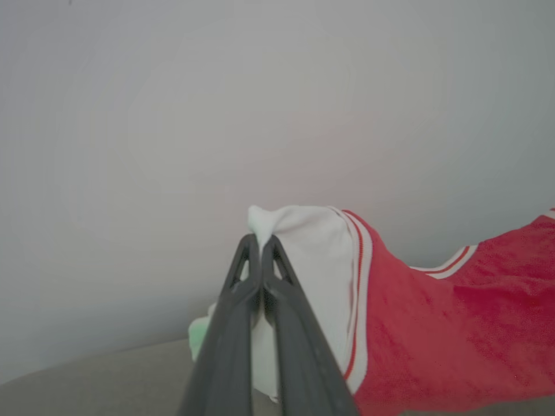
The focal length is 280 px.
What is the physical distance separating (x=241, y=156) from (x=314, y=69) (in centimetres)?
11.6

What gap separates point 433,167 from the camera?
36.7 cm

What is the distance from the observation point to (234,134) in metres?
0.297

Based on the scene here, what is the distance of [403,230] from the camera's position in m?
0.428

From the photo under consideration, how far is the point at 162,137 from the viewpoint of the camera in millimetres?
285

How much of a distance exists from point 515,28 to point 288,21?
0.790ft

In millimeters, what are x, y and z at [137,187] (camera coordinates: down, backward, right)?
(-23, -311, -158)

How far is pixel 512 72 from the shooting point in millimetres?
315

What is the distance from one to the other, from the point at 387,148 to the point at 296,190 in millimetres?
118

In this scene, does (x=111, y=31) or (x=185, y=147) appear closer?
(x=111, y=31)

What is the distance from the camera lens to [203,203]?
33.7 cm

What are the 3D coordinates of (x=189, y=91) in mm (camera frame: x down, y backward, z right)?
(-113, -265, -84)

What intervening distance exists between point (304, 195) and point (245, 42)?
182 mm

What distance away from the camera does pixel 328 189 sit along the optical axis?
0.357 metres

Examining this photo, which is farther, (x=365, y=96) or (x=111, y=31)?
(x=365, y=96)

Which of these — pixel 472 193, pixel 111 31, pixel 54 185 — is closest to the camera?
pixel 111 31

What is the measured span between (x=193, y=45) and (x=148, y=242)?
243 millimetres

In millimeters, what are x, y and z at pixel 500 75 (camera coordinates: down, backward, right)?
(-147, -314, 248)

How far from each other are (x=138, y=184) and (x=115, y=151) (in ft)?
0.140

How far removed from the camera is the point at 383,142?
334 mm

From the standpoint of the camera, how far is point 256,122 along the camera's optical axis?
295 millimetres

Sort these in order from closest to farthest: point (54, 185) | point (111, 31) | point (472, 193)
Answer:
point (111, 31) → point (54, 185) → point (472, 193)
